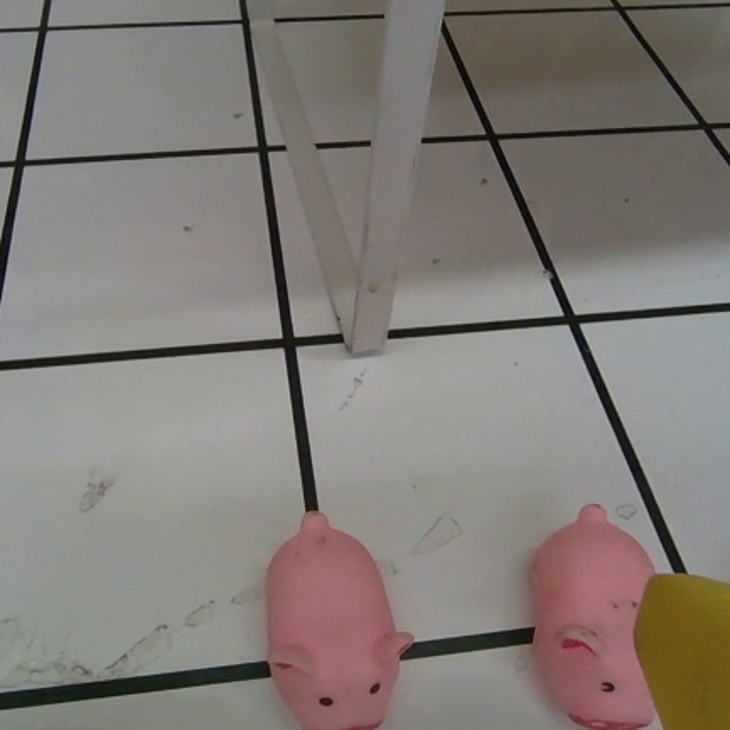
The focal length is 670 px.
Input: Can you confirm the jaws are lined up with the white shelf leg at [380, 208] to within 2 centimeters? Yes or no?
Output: no
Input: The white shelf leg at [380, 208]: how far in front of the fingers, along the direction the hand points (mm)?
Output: ~100 millimeters
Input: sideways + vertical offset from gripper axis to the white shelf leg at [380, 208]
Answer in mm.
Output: right by 18 millimeters, up by 32 millimeters
